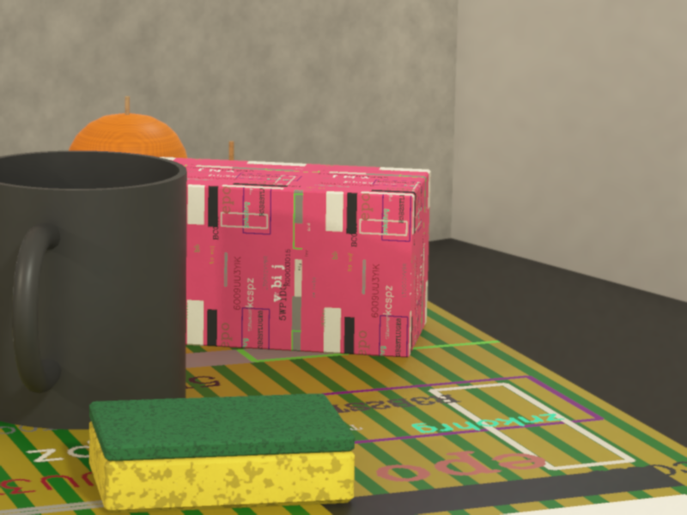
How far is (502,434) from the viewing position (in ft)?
3.229

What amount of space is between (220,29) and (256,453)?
155.21 inches

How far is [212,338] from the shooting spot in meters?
1.109

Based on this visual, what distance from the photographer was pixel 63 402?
0.977 meters

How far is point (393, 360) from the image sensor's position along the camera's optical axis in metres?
1.092

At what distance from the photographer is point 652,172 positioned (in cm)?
475.9

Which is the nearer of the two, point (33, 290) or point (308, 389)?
point (33, 290)

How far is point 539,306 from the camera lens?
15.306 ft

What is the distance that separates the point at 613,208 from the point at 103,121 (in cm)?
357.7

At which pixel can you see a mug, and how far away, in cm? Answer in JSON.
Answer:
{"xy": [90, 283], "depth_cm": 96.8}

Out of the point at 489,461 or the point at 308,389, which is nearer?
the point at 489,461

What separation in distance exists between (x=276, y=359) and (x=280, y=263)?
0.043 metres

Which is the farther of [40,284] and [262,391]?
[262,391]

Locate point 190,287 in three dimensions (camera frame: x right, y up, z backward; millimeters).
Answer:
(-69, -14, -1106)

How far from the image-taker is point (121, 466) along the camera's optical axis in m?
0.874

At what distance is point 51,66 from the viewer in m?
4.565

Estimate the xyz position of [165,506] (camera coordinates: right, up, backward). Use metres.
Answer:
(-0.064, -0.089, -0.880)

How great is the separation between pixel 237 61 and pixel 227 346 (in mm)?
3744
